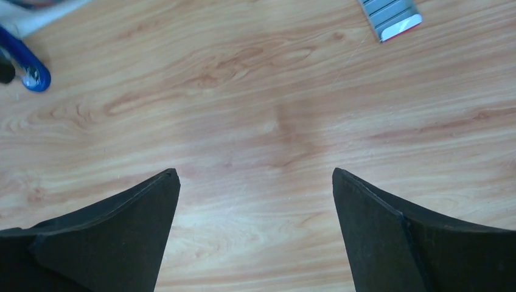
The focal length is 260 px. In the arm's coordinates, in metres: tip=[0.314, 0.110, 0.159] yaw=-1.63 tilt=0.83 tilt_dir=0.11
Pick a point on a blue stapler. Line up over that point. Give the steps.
Blue stapler: pixel (18, 58)
Spot straight below the gripper: (275, 152)
Gap right in the image ≈ -0.310 m
Gap up in the image ≈ 0.116 m
Image right, in the arm's axes = (cos(yaw), sin(yaw)) = (cos(-1.63), sin(-1.63)) = (-0.059, -0.998)
Image up, in the arm's axes = (-sin(yaw), cos(yaw)) = (0.998, -0.059)
Move = gap right · image right + gap up · image up = -0.310 · (-0.059, -0.998) + 0.116 · (0.998, -0.059) = (0.134, 0.303) m
Goal = tip + move = (0.314, 0.110) + (0.134, 0.303) = (0.448, 0.413) m
Distance to move = √(0.134² + 0.303²) = 0.331 m
Lined up before the move (within 0.02 m)? 0.331 ≥ 0.02, so no
